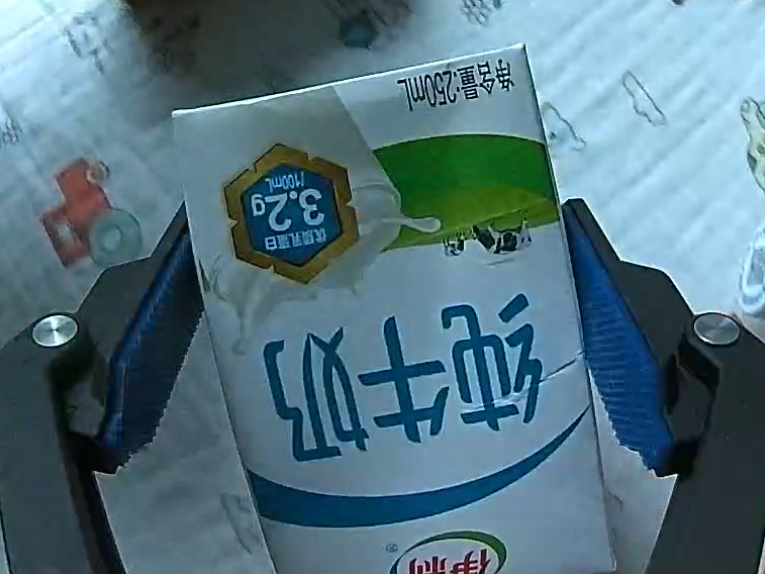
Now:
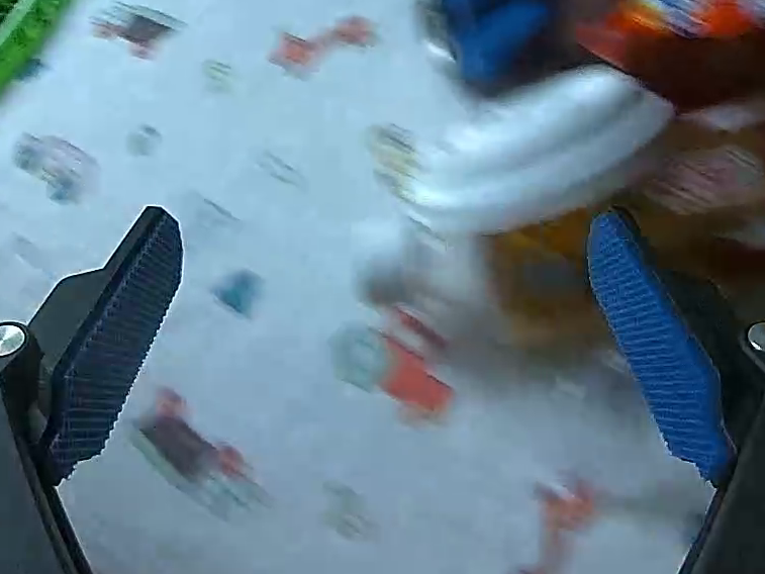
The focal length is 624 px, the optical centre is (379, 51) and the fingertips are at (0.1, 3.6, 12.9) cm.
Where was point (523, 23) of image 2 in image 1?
out of view
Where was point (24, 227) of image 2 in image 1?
[288, 62]
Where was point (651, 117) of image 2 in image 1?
out of view
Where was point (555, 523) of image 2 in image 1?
out of view
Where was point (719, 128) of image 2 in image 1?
out of view
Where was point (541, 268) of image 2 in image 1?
out of view
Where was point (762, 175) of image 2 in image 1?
out of view
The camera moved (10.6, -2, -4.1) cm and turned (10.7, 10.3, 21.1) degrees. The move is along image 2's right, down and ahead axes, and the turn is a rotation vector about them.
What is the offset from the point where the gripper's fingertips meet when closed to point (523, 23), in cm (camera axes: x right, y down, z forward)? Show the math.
In image 1: out of view, so can't triangulate
Depth by eye: about 23.1 cm
Right of the camera = (x - centre x) * depth / focal length = (523 - 379) * 23.1 / 624 = 5.3 cm
Down from the camera = (y - centre y) * depth / focal length = (23 - 51) * 23.1 / 624 = -1.0 cm
Offset = (right, down, depth) - fingertips = (5.3, -1.0, 23.1) - (0.1, 3.6, 12.9) = (5.2, -4.6, 10.2) cm
Between the fingers? no
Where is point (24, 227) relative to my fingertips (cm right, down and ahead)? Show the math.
In image 1: (288, 62)
Lens distortion: too large to triangulate
Depth by eye: about 24.8 cm
Right of the camera: about -16.5 cm
Down from the camera: about 8.2 cm
Offset = (right, down, depth) - fingertips = (-16.5, 8.2, 24.8) - (0.1, 3.6, 12.9) = (-16.6, 4.6, 11.9) cm
Between the fingers? no
